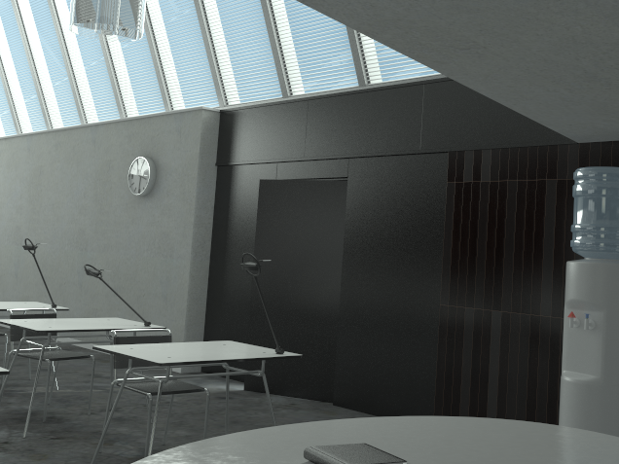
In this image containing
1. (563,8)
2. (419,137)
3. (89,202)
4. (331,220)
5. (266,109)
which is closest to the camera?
(563,8)

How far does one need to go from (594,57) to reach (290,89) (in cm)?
406

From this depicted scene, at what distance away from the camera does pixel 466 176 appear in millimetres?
6016

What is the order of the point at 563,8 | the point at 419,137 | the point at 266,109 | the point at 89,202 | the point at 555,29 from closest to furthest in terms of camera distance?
the point at 563,8
the point at 555,29
the point at 419,137
the point at 266,109
the point at 89,202

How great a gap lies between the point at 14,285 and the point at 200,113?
4483 mm

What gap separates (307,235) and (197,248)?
151cm

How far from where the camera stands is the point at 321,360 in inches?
280

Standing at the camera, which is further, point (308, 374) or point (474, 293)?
point (308, 374)

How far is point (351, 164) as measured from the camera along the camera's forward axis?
6.96m

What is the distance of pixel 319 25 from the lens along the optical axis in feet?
23.2

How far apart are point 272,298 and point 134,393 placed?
1.34 metres

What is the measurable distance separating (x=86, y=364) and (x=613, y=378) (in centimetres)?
546

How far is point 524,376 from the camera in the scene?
5570mm

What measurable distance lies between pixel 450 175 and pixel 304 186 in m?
1.54

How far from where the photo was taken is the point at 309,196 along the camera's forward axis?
7232 mm

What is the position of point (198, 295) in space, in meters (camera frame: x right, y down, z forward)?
(-1.06, 0.60, 8.33)

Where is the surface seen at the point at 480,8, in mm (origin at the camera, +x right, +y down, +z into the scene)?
(722, -946, 3578)

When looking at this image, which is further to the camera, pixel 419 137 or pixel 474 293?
pixel 419 137

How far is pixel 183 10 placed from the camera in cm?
844

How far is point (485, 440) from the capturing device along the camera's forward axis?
7.84 feet

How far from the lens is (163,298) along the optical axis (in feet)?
28.2

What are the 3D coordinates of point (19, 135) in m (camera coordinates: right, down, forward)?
(-3.84, -1.29, 11.62)

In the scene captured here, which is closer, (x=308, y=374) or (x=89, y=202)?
(x=308, y=374)
